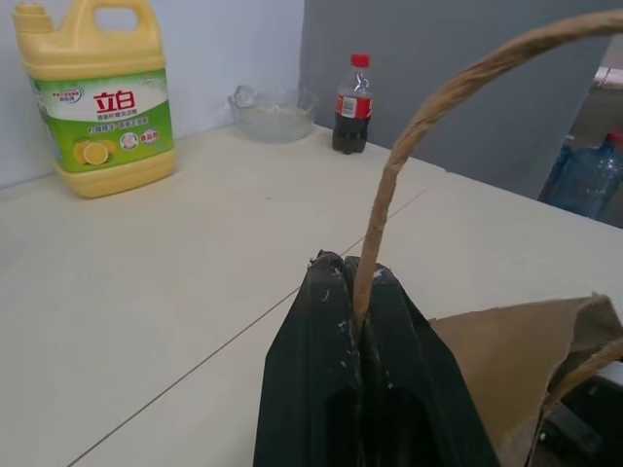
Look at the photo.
### Give the pixel coordinates of the twine handle.
column 408, row 146

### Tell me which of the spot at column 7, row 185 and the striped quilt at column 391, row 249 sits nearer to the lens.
not in this picture

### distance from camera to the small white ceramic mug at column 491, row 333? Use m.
not found

